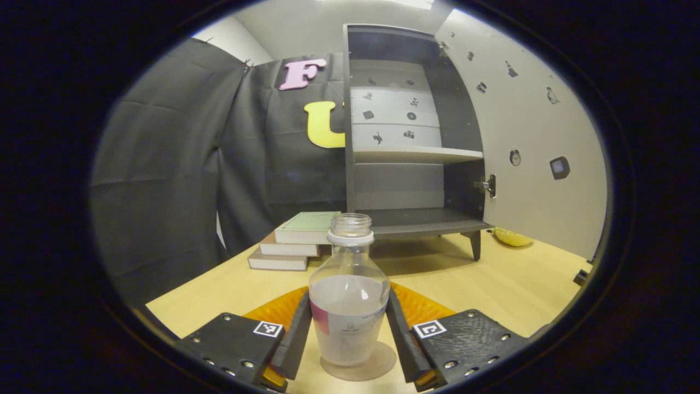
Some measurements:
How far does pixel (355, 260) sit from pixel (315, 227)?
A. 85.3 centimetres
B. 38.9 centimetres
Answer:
B
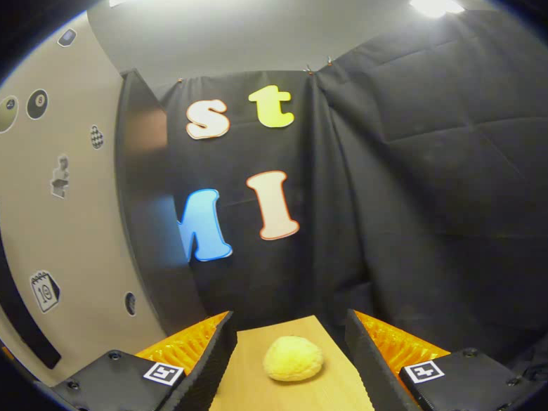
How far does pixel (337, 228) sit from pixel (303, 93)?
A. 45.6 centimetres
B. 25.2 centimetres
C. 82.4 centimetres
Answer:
C
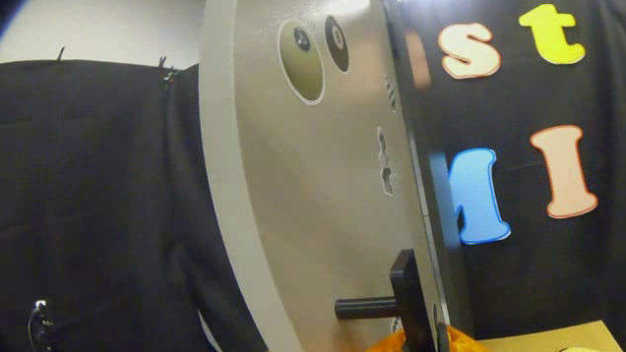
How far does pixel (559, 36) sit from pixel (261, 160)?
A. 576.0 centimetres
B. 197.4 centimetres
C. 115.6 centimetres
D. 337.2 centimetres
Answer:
C
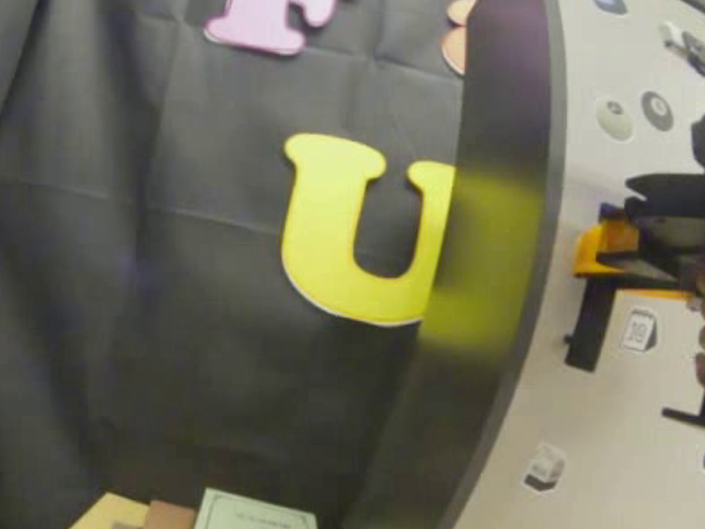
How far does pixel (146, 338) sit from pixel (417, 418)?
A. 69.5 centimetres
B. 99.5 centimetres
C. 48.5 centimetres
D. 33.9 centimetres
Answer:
C
